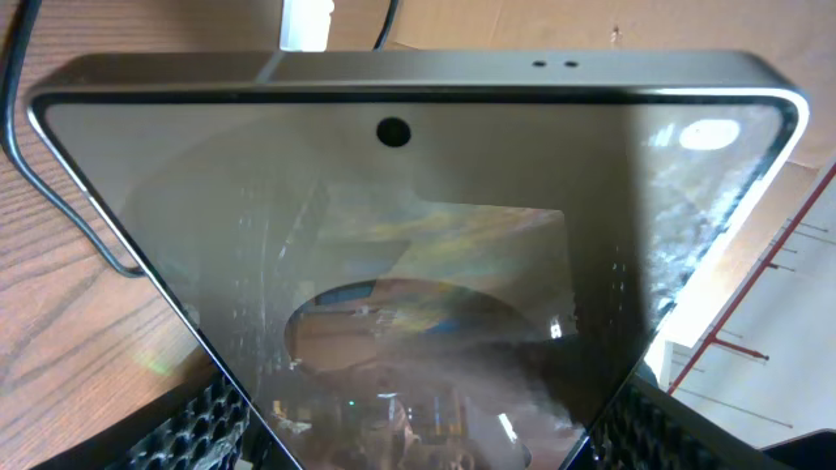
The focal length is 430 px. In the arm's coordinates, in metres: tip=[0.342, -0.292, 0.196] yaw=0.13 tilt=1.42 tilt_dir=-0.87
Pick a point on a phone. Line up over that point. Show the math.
Phone: pixel (419, 226)
Spot straight below the gripper: (417, 386)
Error right in the image ≈ 0.030 m
Error up in the image ≈ 0.036 m
Image right, in the arm's axes = (cos(yaw), sin(yaw)) = (cos(0.13), sin(0.13)) = (0.992, 0.130)
Image up, in the arm's axes = (-sin(yaw), cos(yaw)) = (-0.130, 0.992)
Move = error right × image right + error up × image up = 0.030 × (0.992, 0.130) + 0.036 × (-0.130, 0.992) = (0.025, 0.040) m
Goal = tip + move = (0.342, -0.292) + (0.025, 0.040) = (0.367, -0.252) m
Distance to move = √(0.025² + 0.040²) = 0.047 m
Already lined up (within 0.02 m)? 0.047 ≥ 0.02, so no
